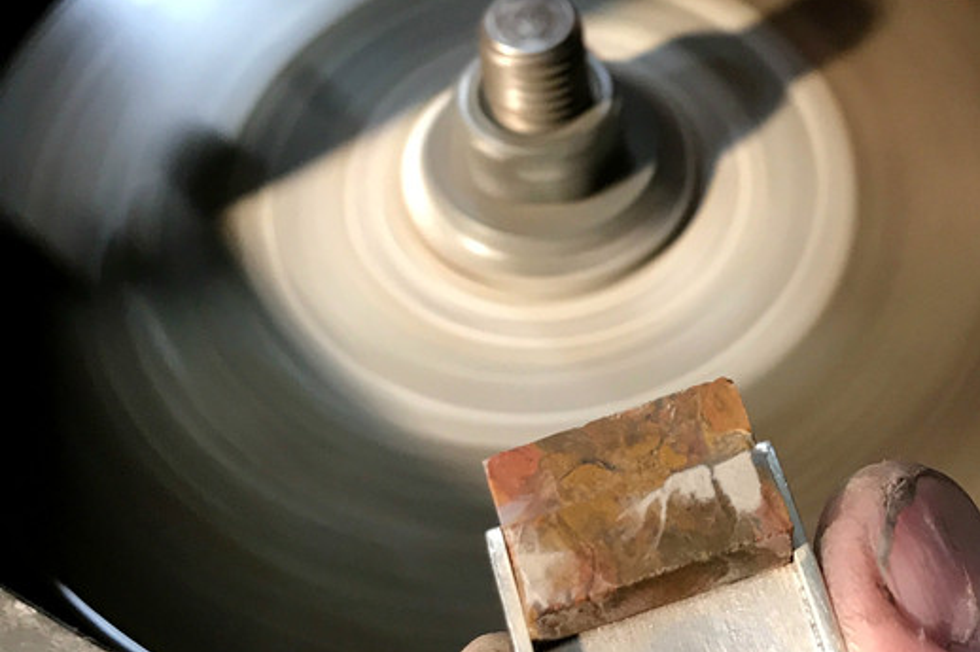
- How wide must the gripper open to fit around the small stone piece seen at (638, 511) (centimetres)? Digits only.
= 2.4
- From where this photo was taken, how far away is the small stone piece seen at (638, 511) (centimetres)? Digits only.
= 20.3
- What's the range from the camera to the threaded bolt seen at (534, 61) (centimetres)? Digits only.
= 31.5
